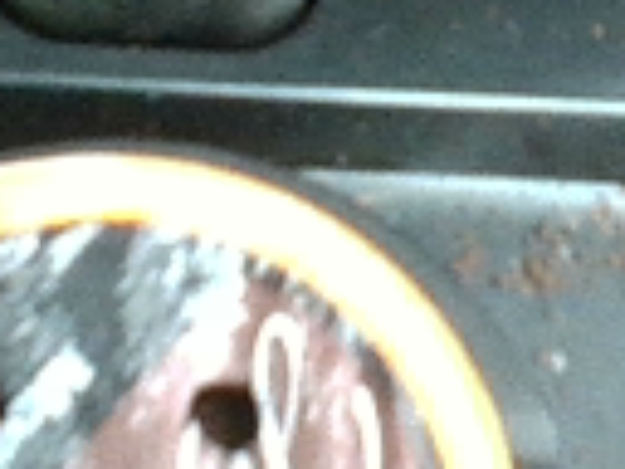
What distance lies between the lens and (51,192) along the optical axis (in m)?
0.088

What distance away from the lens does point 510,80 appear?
0.104 m

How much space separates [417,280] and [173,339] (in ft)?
0.050

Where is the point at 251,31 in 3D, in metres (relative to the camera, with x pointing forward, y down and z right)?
(0.103, -0.014, -0.004)

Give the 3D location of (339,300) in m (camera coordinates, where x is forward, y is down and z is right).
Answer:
(0.089, 0.004, 0.002)

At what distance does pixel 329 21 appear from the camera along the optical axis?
104 mm

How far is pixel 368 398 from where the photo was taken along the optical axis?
89 mm

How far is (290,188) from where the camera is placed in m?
0.092

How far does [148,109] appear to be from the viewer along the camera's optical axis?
0.103 meters

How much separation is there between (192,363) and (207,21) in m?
0.026

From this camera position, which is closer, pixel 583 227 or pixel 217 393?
pixel 217 393

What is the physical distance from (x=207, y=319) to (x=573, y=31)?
0.035 meters

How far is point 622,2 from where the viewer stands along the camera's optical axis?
4.17 inches

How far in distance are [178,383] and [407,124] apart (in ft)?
0.091

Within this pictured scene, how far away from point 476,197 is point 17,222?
0.037 m

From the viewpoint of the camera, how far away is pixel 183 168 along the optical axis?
89mm

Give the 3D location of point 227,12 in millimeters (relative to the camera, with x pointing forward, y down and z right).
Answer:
(102, -15, -6)

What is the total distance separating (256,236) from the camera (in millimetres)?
89

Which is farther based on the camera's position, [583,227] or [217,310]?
[583,227]

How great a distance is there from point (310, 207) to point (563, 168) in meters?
0.027
